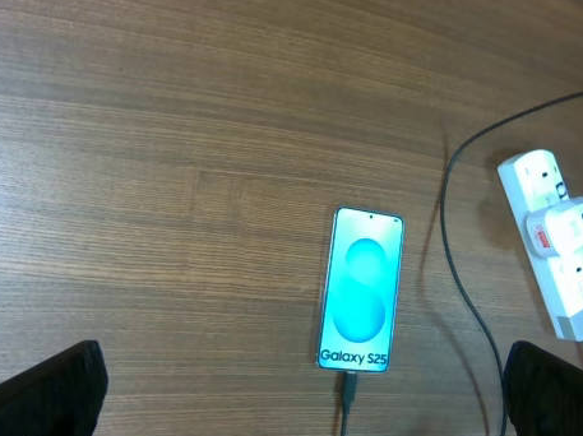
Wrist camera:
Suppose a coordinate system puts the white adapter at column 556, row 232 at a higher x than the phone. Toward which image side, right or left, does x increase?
Right
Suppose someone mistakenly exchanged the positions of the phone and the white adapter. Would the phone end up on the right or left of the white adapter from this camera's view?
Right
